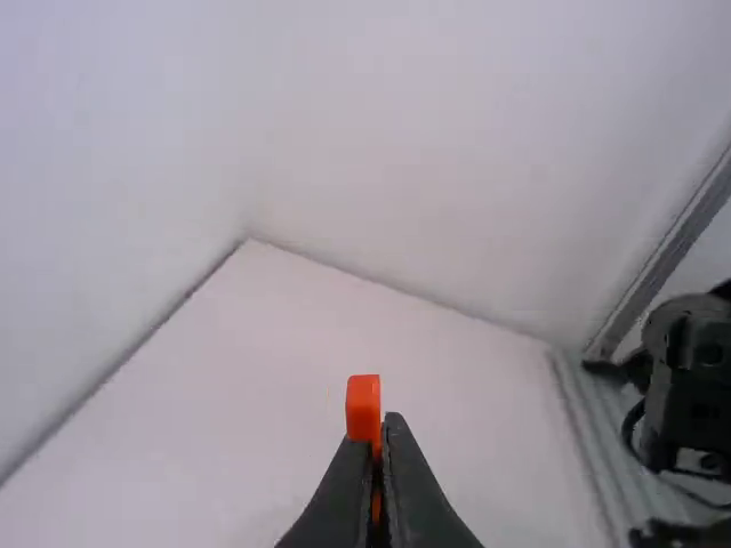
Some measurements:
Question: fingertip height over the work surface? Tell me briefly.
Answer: I'd estimate 15.5in.

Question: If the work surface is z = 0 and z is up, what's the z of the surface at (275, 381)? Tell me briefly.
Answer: It's 0.0in up.

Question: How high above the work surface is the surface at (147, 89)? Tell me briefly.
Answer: Its height is 13.3in.

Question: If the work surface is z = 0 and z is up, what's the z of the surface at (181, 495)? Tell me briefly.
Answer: It's 0.0in up.

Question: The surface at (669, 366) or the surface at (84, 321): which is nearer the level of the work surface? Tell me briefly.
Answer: The surface at (84, 321) is lower.

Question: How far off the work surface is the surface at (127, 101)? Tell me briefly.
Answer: Its height is 13.0in.

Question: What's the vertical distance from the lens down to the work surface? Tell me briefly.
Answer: The camera is at 18.4in.

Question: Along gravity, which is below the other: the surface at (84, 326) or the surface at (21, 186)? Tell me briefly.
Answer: The surface at (84, 326) is lower.

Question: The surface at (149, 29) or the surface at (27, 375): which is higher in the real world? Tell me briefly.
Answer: The surface at (149, 29) is higher.

